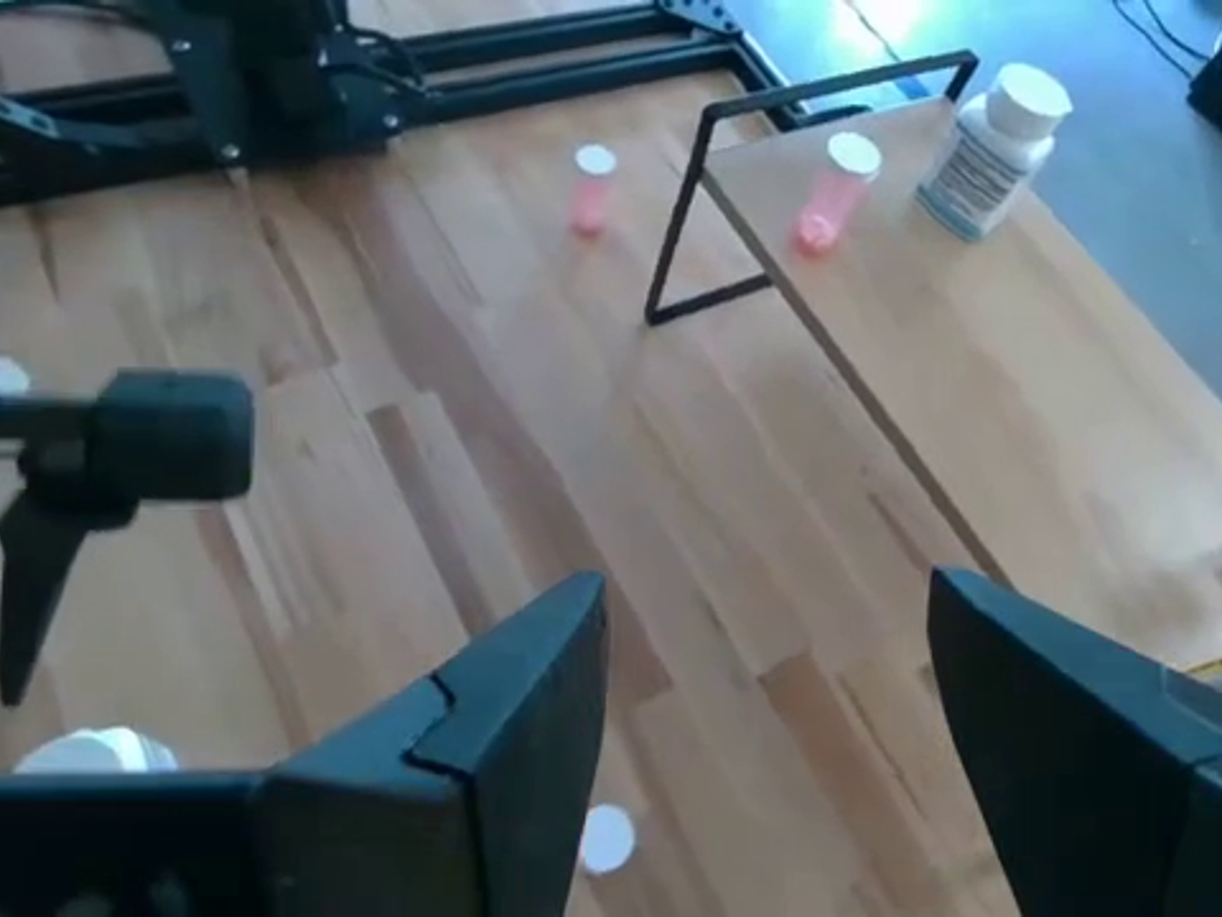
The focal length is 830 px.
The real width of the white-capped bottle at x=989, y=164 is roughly 5.0 cm.
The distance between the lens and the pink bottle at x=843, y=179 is 42.1 cm.
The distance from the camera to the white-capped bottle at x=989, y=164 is 43.5 cm.
